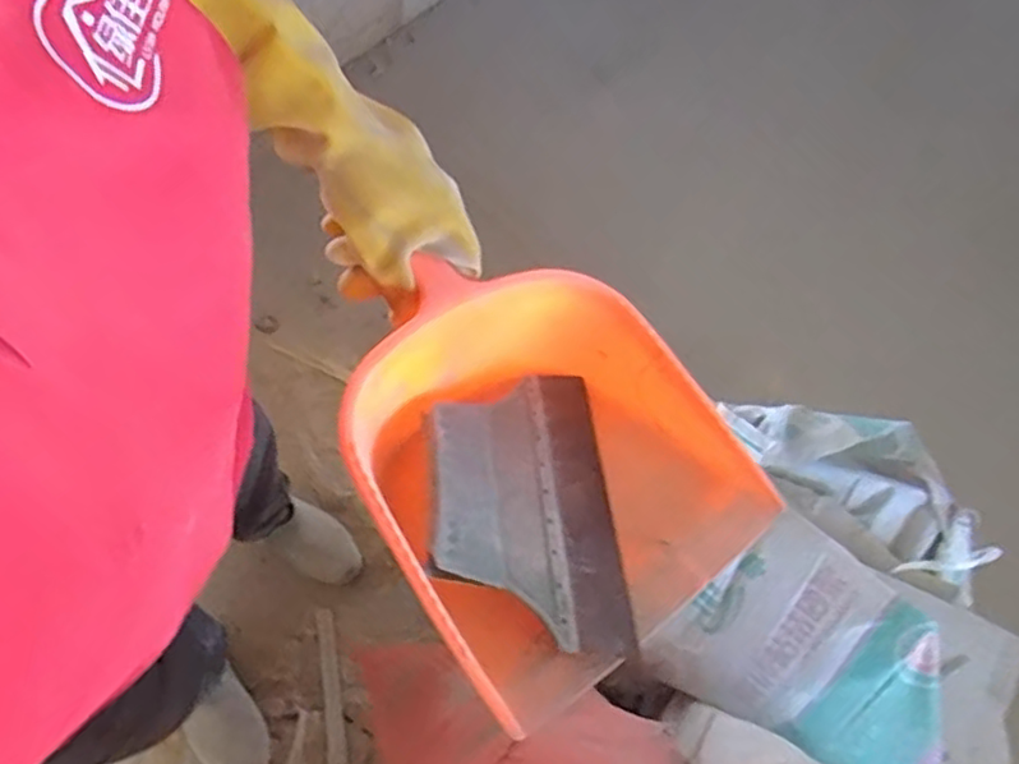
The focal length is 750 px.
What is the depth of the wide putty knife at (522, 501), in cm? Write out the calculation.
Edges: (527, 376), (585, 655)
Real span across the view ≈ 18.0 cm
Span in pixels = √((585 - 527)² + (655 - 376)²) = 285 px
Depth = focal length × real span / span in pixels = 750 × 18.0 / 285 = 47.4 cm
